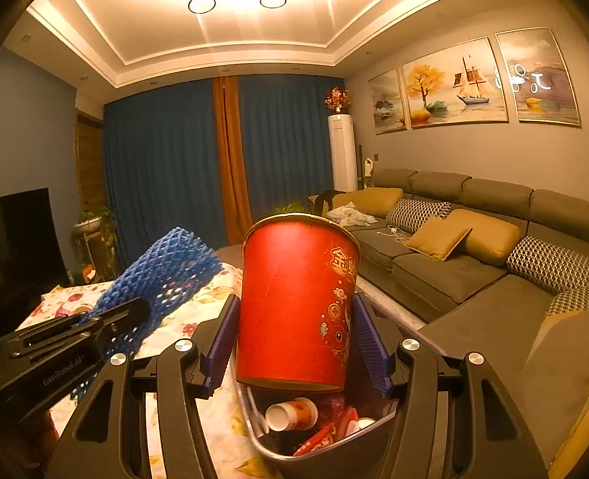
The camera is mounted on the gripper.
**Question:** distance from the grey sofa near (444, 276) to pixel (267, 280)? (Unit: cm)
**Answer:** Estimated: 134.1 cm.

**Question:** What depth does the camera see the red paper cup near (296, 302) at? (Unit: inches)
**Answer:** It's about 3.9 in away.

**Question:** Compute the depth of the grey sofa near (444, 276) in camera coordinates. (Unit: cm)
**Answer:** Roughly 112.4 cm from the viewpoint.

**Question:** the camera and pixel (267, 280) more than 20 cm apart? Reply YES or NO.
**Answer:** NO.

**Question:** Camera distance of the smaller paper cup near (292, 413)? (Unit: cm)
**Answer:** Close to 32.0 cm.

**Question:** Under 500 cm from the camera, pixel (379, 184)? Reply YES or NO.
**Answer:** YES.

